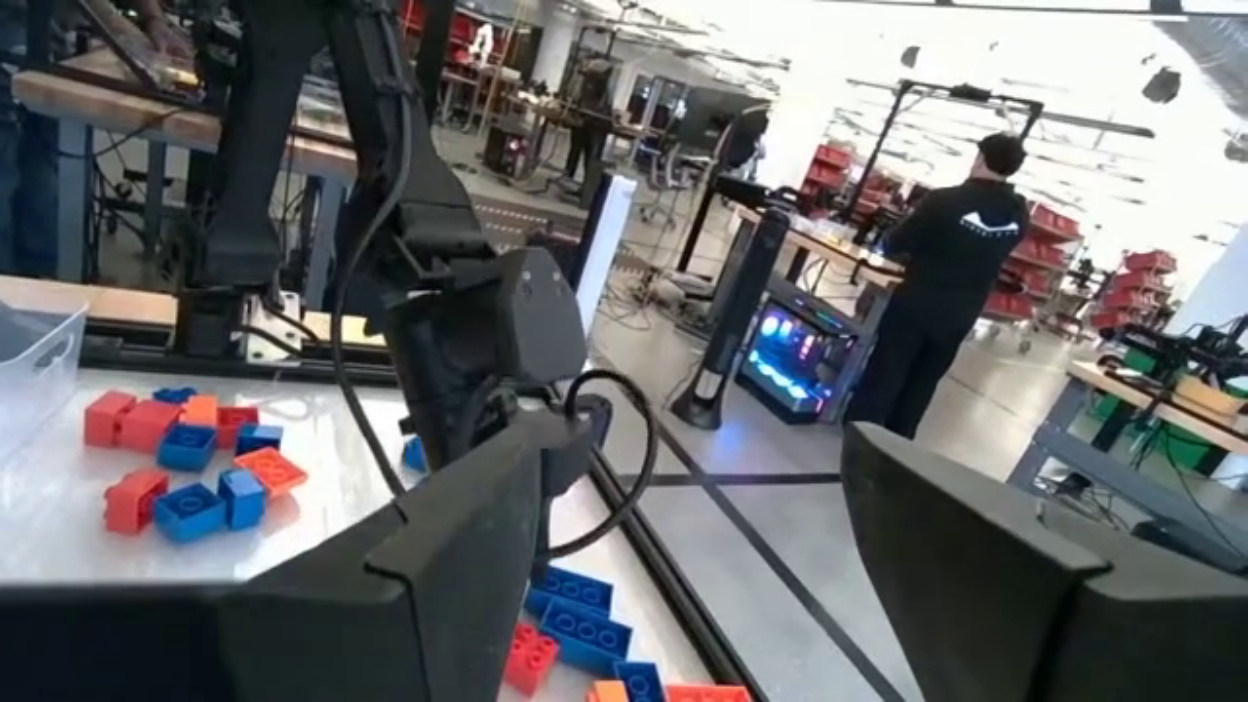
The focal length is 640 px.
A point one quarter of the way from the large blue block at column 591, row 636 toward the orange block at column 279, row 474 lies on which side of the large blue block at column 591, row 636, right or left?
left

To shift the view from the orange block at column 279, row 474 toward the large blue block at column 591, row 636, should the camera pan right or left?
right

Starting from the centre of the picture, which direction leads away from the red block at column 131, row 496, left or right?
right

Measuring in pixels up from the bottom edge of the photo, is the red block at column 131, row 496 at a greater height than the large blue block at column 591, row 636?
yes

